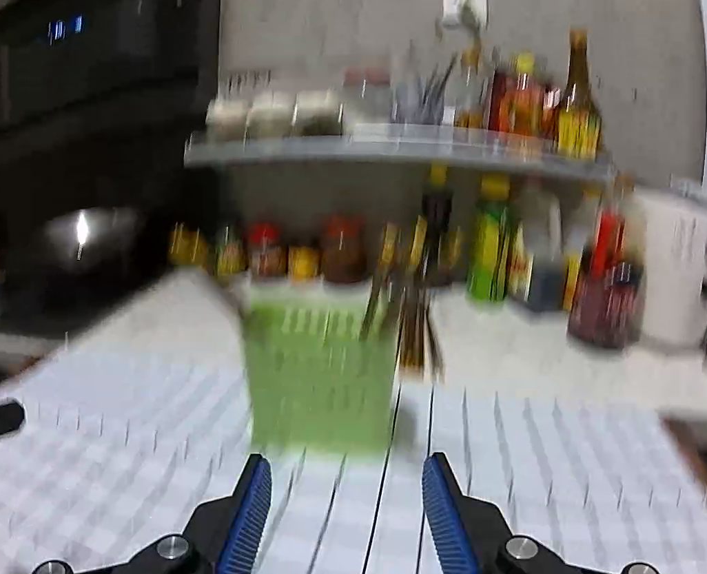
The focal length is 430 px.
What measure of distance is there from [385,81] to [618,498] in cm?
71.9

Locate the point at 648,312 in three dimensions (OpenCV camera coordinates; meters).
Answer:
(0.533, 0.022, 0.634)

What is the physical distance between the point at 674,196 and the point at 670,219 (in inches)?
1.83

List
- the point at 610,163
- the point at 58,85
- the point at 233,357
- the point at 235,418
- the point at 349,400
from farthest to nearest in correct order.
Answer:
the point at 58,85 → the point at 610,163 → the point at 233,357 → the point at 235,418 → the point at 349,400

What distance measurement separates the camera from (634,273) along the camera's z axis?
56.8cm

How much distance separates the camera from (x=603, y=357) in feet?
1.975

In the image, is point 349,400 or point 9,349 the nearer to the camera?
point 349,400

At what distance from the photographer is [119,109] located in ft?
2.746

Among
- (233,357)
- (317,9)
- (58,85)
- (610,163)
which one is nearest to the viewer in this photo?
(233,357)

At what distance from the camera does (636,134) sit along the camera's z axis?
714mm

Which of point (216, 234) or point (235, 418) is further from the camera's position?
point (216, 234)

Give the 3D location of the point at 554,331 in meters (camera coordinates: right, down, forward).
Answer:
(0.354, 0.068, 0.687)

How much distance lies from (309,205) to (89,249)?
1.511ft

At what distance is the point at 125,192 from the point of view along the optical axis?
0.918 m

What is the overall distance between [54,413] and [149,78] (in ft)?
2.441

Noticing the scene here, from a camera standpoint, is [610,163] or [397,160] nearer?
[610,163]

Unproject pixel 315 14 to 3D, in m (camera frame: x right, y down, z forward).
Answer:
(-0.073, -0.578, 0.757)

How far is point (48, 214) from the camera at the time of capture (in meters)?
0.967

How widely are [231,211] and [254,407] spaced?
2.101ft

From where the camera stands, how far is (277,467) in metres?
0.364

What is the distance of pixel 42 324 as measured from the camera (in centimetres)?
67.0

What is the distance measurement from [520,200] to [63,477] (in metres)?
0.821

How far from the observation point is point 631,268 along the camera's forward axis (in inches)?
22.41
